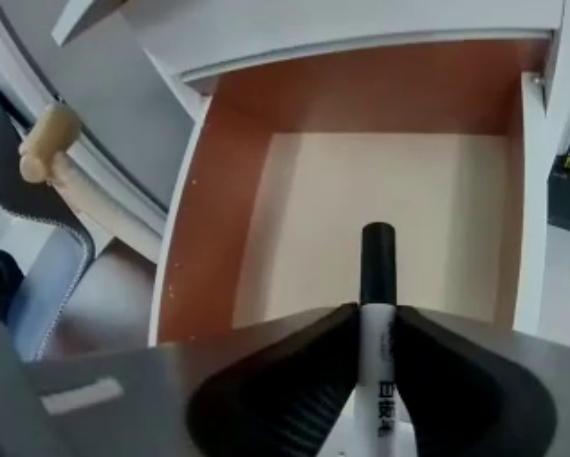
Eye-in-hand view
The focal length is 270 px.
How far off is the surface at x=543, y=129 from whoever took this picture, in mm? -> roughly 92 millimetres
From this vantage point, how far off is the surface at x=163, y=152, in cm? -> roughly 55.8 centimetres
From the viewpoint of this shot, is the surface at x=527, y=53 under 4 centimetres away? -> no
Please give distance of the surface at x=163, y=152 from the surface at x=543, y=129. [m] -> roughly 0.612 metres
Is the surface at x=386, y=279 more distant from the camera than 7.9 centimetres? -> yes
